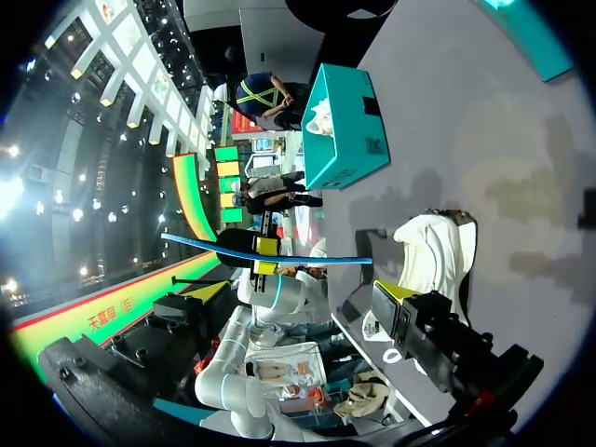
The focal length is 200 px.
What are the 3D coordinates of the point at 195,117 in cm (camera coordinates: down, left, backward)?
(-383.5, 427.1, -632.9)

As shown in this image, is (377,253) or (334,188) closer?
(377,253)

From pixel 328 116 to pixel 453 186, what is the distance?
45.0 centimetres

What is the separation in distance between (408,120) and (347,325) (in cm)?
78.0

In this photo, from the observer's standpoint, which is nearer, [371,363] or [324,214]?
[371,363]

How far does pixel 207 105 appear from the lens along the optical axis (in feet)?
21.524

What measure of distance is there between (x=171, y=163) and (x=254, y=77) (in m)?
5.848

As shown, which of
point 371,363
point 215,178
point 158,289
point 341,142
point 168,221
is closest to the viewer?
point 341,142

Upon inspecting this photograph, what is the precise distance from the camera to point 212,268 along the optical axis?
7559 mm

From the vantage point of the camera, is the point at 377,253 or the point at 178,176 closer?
the point at 377,253

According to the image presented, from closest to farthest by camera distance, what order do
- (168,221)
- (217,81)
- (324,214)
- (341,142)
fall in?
(341,142)
(324,214)
(217,81)
(168,221)

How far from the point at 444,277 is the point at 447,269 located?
1.1 centimetres

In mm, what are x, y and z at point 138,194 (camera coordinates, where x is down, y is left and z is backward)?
(-619, 5065, -4506)

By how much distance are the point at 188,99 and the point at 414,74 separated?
328.65 inches

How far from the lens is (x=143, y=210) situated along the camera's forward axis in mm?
4787

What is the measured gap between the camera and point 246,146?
270.95 inches

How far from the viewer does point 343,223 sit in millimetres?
776

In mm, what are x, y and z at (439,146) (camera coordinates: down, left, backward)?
(-118, -238, -269)

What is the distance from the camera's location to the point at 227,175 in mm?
6821

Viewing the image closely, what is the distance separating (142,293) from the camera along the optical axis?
423.4cm

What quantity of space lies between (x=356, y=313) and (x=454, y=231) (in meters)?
0.562

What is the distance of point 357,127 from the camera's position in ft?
1.371

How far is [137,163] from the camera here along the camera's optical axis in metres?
4.323
